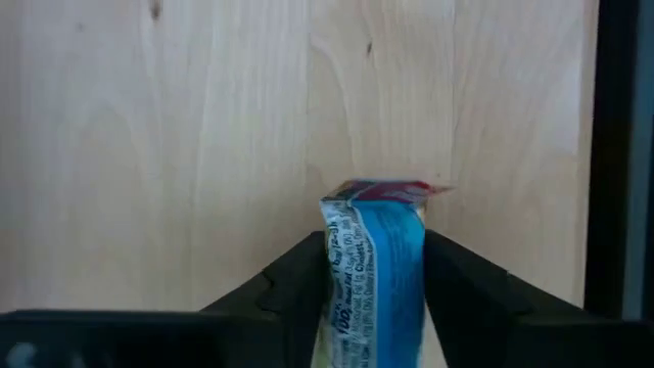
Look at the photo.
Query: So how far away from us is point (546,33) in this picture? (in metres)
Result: 0.099 m
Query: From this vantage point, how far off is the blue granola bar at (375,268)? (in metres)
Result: 0.079 m
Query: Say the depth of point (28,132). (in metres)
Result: 0.100 m
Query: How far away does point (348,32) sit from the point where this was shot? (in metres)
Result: 0.098 m
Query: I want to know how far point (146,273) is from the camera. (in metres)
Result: 0.101 m
